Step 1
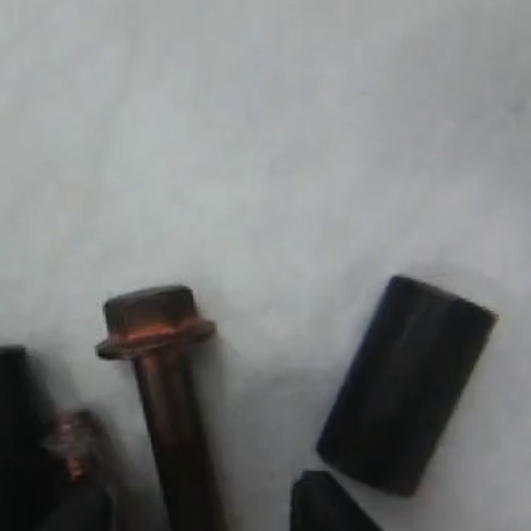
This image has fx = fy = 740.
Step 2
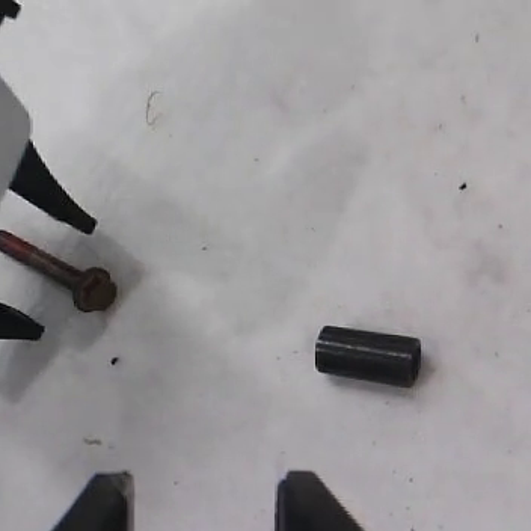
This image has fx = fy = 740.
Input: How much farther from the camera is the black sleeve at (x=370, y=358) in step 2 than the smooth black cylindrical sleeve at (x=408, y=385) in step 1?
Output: 13.7cm
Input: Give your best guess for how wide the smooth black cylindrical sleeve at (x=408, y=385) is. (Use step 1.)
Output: 1.8cm
